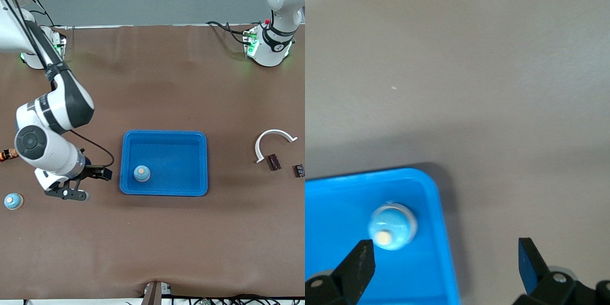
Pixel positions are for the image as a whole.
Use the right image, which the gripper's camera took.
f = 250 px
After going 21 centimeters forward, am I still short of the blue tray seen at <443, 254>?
No

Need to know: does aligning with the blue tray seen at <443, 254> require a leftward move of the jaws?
Yes

